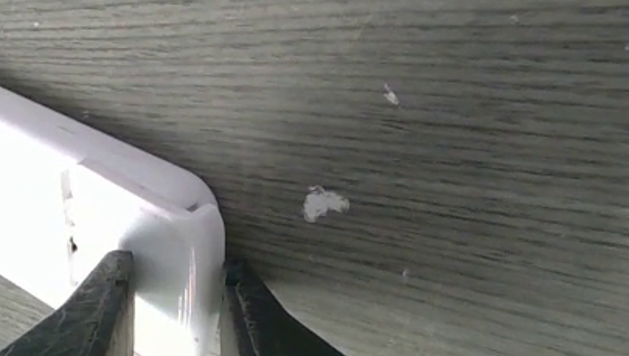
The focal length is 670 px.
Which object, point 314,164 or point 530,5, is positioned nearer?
point 530,5

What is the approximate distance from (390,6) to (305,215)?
0.148 ft

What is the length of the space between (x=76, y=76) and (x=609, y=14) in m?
0.109

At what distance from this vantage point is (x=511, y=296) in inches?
4.72

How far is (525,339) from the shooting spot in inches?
4.82

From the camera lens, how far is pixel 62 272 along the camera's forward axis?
0.522 ft

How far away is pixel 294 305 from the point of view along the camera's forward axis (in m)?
0.148

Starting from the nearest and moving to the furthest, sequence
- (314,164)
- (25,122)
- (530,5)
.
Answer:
(530,5) < (314,164) < (25,122)

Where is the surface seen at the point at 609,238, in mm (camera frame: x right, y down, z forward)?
(42, 9, 107)

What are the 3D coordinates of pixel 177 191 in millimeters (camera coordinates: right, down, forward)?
(-28, 3, 136)

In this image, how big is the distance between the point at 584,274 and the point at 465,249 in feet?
0.060

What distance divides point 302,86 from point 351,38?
0.045ft

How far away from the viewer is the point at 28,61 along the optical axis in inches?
6.21

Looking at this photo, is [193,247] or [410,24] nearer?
[410,24]

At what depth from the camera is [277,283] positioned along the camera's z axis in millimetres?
147

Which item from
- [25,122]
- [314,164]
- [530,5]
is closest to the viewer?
[530,5]

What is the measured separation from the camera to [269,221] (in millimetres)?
140

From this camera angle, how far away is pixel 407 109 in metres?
0.114

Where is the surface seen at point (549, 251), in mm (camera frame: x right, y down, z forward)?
(36, 12, 113)

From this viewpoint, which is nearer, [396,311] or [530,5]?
[530,5]

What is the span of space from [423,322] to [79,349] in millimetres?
69

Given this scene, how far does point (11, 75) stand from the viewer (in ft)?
0.537
